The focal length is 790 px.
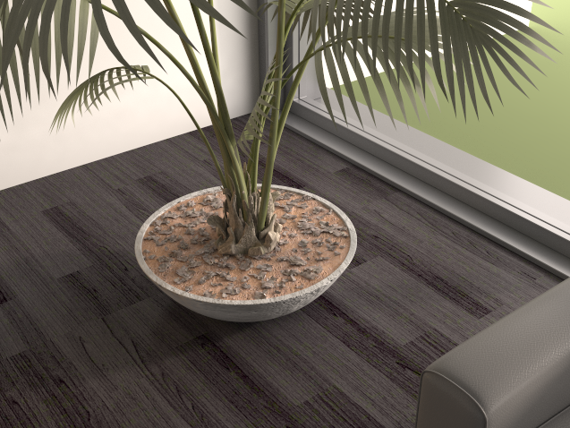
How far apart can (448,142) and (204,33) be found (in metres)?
1.59

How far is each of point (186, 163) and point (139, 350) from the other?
1076 millimetres

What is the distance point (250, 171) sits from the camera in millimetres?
2167

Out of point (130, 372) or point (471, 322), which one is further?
point (471, 322)

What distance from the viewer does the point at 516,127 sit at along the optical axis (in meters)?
3.29

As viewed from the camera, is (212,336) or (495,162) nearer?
(212,336)

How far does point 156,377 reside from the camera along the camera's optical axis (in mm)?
2023

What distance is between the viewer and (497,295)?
230cm

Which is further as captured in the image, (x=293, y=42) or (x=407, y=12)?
(x=293, y=42)

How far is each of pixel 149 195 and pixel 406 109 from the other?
1.25 m

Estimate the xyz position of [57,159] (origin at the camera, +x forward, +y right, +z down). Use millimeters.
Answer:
(2958, -841, -200)

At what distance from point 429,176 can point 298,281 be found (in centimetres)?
95

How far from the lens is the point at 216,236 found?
2.25 metres

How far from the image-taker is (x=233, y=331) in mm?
2177

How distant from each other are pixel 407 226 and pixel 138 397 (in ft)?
3.60

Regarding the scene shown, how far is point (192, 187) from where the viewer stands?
113 inches

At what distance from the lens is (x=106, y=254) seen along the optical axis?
2506 millimetres

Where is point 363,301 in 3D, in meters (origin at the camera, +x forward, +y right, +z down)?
(2.29, 0.23, 0.25)

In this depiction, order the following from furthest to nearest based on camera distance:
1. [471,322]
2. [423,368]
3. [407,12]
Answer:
1. [471,322]
2. [423,368]
3. [407,12]

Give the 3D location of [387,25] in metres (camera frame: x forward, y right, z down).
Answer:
(1.47, 0.19, -0.35)

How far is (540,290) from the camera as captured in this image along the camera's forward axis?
2321mm

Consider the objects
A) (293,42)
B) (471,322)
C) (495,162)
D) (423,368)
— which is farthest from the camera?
(293,42)

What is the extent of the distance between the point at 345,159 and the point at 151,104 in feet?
2.58
